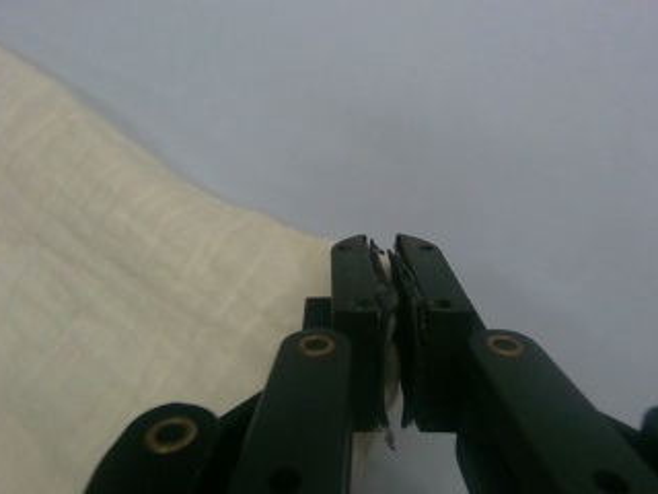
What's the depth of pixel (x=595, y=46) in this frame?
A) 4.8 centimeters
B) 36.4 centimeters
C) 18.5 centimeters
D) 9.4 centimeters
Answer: C
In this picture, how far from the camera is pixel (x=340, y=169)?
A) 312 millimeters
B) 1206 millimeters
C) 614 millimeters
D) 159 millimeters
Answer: D
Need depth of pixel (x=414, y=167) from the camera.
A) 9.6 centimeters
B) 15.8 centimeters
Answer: B
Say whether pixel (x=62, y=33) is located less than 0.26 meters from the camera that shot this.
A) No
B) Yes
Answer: B
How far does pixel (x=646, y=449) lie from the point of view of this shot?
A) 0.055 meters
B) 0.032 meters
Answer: A
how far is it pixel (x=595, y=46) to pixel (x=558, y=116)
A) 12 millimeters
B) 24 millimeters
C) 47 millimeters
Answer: C
